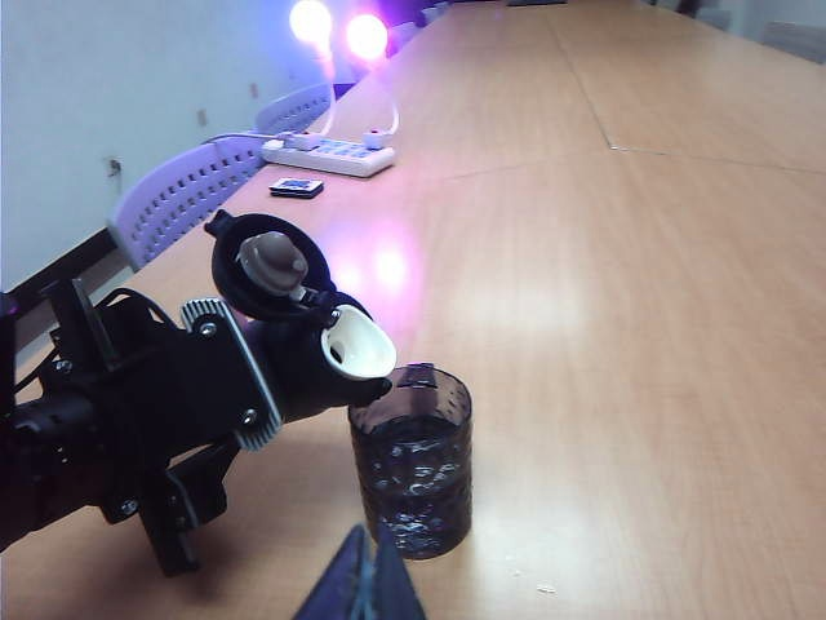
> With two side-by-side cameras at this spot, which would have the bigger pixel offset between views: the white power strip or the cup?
the cup
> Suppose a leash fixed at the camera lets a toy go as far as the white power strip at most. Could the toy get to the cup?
yes
